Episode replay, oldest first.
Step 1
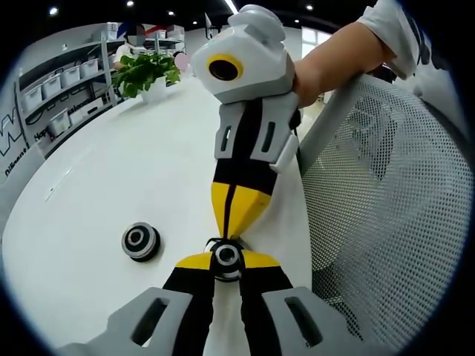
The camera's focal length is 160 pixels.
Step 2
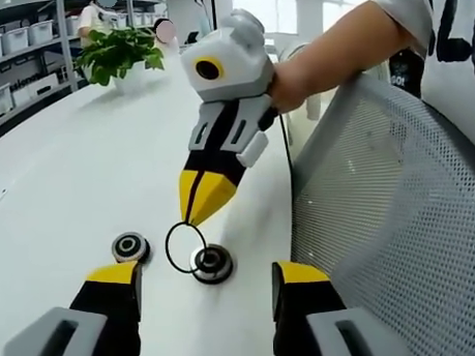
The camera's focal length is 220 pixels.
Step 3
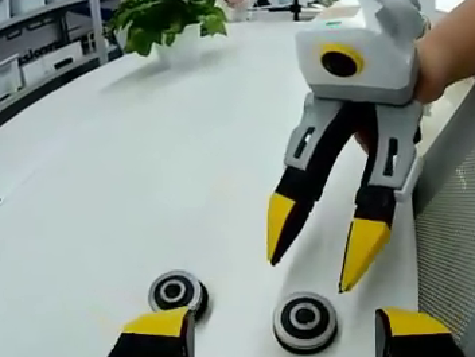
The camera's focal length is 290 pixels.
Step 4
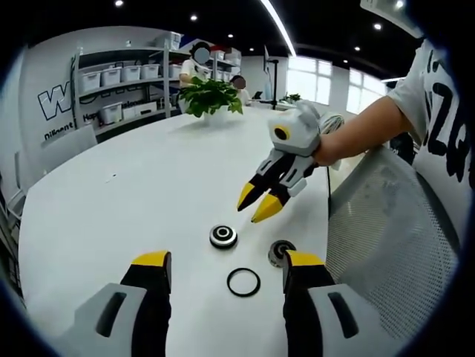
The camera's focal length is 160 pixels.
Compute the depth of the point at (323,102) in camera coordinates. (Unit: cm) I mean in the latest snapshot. 406.0 cm
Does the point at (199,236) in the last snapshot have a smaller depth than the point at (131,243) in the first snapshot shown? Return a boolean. false
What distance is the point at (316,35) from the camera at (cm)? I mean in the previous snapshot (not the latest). 14.5 cm
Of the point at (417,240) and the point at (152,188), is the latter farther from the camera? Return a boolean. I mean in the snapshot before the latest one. true
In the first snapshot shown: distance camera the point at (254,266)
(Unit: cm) 8.5 cm
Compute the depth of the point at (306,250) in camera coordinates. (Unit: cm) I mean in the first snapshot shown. 13.8 cm
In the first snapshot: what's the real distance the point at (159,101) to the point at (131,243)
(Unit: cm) 73.1 cm
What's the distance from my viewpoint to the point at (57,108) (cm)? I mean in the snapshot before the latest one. 71.5 cm
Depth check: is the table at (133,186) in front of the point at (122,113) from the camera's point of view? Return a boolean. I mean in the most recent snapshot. true
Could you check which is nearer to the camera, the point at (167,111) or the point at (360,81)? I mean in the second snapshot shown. the point at (360,81)
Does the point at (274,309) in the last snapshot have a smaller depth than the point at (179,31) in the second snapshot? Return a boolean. true
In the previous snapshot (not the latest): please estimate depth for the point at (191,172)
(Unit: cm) 34.5 cm
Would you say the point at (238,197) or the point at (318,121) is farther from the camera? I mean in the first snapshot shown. the point at (318,121)
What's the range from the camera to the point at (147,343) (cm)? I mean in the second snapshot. 14.7 cm
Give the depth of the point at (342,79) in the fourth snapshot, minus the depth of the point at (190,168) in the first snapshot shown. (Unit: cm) 311.3 cm
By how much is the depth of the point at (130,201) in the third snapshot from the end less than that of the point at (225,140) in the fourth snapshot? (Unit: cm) 36.6 cm
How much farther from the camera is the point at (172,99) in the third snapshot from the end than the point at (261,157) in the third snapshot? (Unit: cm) 30.5 cm
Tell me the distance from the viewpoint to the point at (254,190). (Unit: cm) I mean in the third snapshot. 30.0 cm
